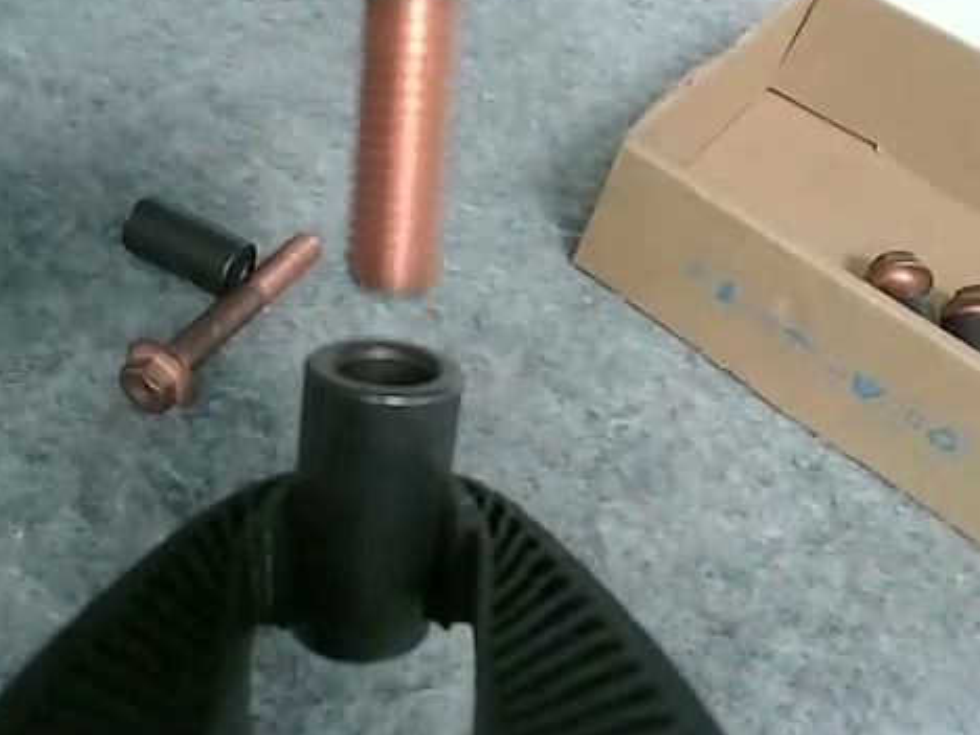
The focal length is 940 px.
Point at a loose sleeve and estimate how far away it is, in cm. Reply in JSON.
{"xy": [189, 243], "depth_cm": 26.2}
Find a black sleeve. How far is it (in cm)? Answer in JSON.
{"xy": [377, 478], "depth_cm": 10.9}
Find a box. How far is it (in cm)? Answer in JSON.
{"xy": [771, 344], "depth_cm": 26.7}
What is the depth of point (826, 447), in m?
0.272
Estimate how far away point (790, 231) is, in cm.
32.8
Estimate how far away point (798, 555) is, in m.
0.246
